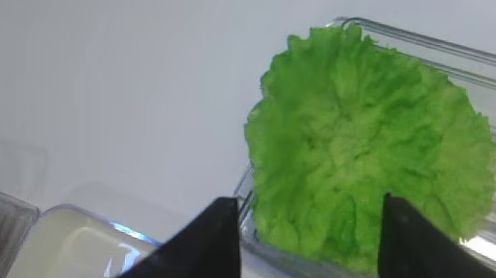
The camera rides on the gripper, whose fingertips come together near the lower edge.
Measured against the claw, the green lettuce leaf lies right.
